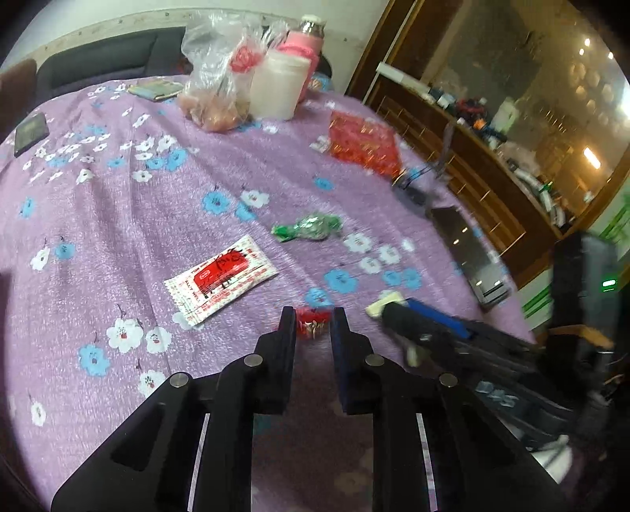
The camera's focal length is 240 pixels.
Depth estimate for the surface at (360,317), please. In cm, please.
~17.7 cm
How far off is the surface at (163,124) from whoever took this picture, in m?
~0.235 m
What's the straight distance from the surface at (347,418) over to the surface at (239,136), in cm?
~31.4 cm
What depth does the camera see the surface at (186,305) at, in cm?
~13.7 cm
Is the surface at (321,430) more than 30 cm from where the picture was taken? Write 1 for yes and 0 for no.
0
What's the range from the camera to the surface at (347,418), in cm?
~12.9 cm
